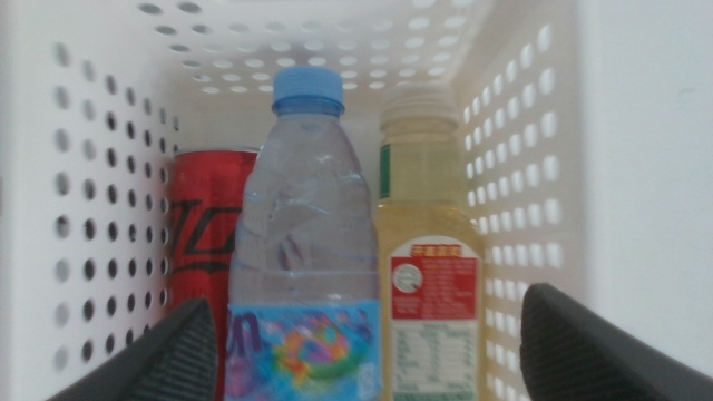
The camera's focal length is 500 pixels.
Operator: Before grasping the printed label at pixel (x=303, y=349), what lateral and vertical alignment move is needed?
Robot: left by 2.5cm and down by 5.2cm
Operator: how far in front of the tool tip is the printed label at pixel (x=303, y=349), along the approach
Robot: 5.8cm
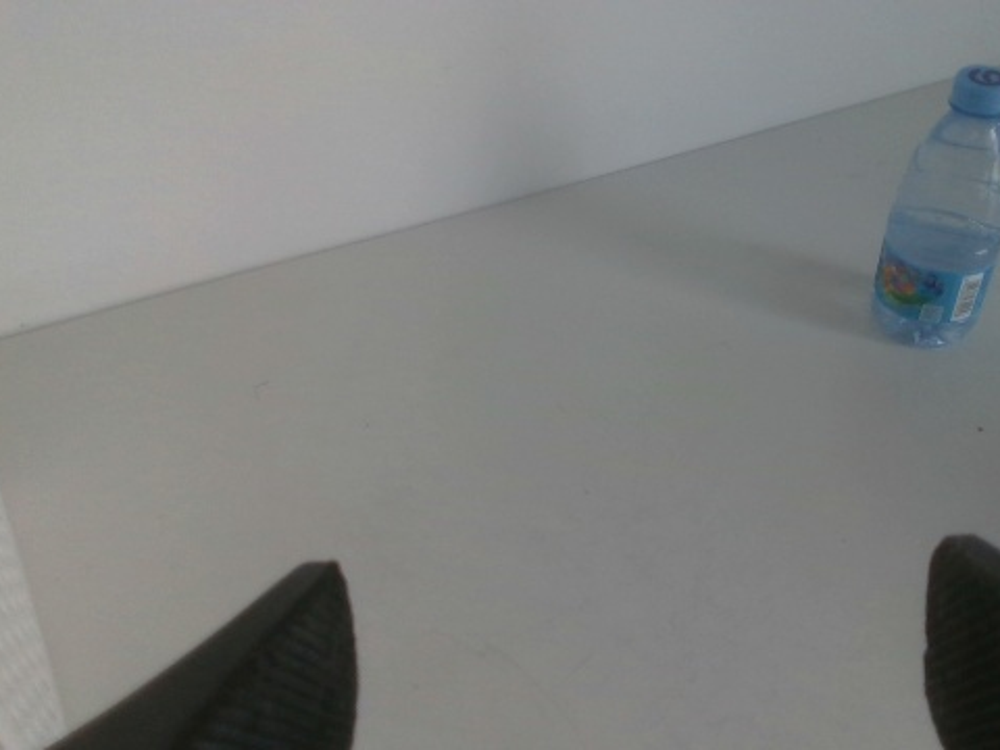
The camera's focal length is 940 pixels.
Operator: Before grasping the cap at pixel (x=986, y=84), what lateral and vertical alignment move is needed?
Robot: right by 17.9cm and up by 3.1cm
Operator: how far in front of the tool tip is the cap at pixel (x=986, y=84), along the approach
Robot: 38.6cm
